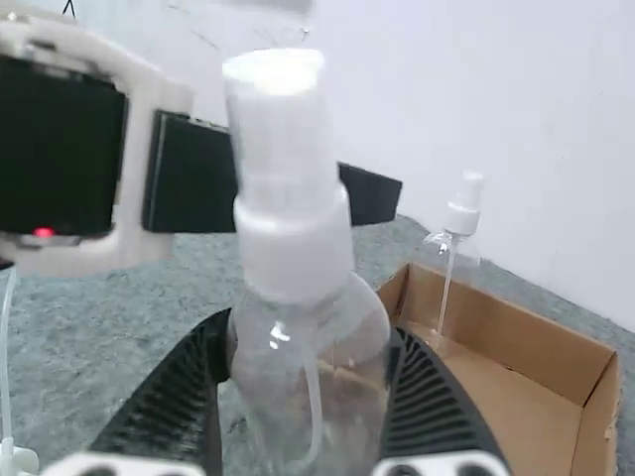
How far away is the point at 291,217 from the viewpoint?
0.293ft

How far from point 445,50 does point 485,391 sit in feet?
1.38

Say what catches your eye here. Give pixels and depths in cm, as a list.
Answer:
- held bottle [302,366]: 10.6 cm

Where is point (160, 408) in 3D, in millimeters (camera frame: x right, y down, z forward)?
(-33, 34, 90)

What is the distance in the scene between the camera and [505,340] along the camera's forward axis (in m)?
0.41

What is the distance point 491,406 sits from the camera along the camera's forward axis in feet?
1.27

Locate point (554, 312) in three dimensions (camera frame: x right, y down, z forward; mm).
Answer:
(270, 87, 534)

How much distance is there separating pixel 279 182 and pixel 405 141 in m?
0.60

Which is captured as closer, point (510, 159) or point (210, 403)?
point (210, 403)

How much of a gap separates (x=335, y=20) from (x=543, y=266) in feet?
1.53

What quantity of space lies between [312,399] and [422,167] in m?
0.58

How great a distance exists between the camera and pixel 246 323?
0.11 m

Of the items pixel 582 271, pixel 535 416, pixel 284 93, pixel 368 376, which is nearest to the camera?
pixel 284 93

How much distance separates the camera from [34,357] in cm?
34.0

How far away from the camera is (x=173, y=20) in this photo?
99.0 centimetres

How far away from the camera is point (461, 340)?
441 mm

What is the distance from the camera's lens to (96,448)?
79 mm

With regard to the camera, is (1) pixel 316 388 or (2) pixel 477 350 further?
(2) pixel 477 350
